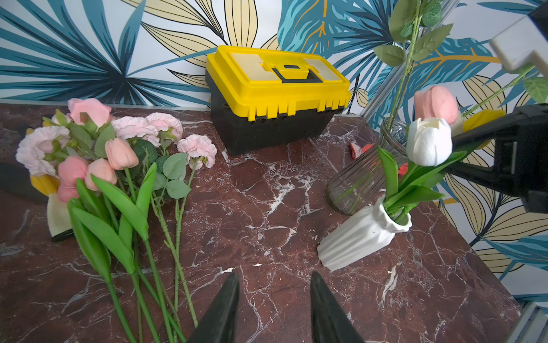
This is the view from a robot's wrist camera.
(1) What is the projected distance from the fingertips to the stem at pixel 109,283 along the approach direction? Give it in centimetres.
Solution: 10.1 cm
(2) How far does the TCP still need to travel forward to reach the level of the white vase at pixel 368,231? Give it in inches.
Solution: 6.0 in
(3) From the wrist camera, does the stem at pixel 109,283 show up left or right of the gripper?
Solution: left
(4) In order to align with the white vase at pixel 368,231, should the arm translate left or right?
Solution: right
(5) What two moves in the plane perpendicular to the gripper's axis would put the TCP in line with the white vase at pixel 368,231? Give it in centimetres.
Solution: right by 14.0 cm, down by 11.6 cm
